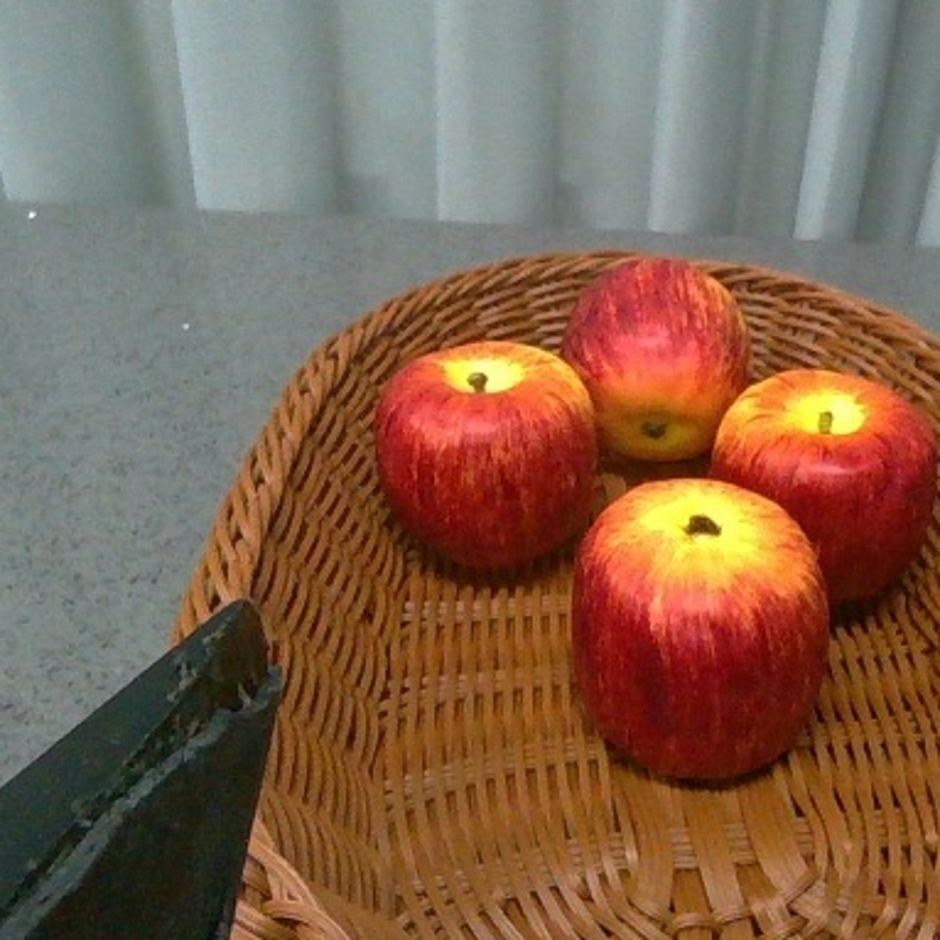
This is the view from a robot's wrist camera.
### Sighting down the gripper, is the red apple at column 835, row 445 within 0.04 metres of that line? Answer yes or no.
no

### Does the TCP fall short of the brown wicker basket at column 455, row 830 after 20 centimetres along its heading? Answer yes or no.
no

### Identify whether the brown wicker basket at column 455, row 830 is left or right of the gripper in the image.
left

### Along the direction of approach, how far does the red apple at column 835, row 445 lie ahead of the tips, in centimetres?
roughly 16.1 centimetres

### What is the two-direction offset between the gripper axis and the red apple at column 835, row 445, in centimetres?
6.7 centimetres right and 8.0 centimetres down

